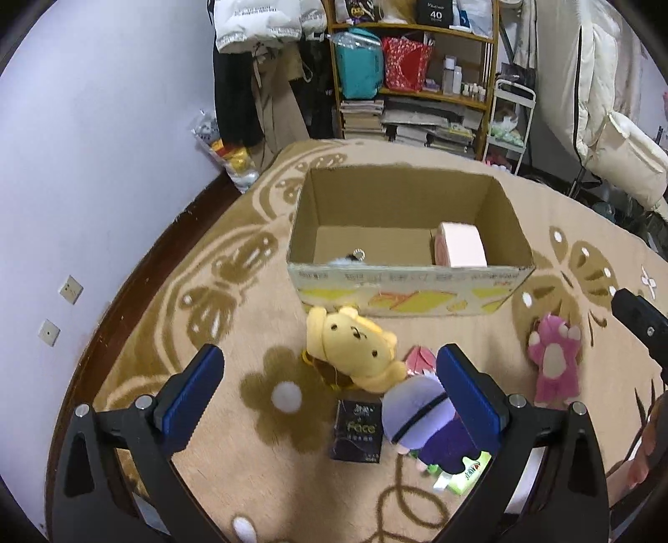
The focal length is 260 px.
1. From where this photo was taken, how far away is the open cardboard box at (408, 289)? Tell me briefly.
Somewhere near 23.5cm.
2. Find the depth of the pink soft roll at (462, 249). Tell me briefly.
Looks like 27.1cm.
3. Between the yellow plush dog at (355, 354) and the cluttered bookshelf at (408, 74), which is nearer the lens? Answer in a sentence.
The yellow plush dog is closest.
4. Length of the straight line joining the open cardboard box at (408, 289) and the yellow plush dog at (355, 354)? Tell me briefly.
Around 8.0cm, point to point.
5. Find the depth of pixel (120, 201). Answer in a sentence.
Pixel (120, 201) sits about 75.2cm away.
6. Is it pixel (250, 457) or the purple plush doll at (422, 418) that's farther from the camera? Tell me briefly.
Probably pixel (250, 457).
